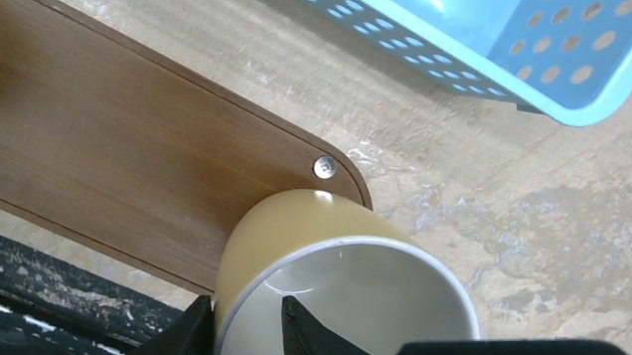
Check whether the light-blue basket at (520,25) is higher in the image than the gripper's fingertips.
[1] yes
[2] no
1
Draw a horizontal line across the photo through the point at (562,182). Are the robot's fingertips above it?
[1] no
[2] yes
1
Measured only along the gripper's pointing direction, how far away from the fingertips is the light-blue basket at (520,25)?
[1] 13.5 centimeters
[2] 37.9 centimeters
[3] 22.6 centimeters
1
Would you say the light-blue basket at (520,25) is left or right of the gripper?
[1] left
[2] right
2
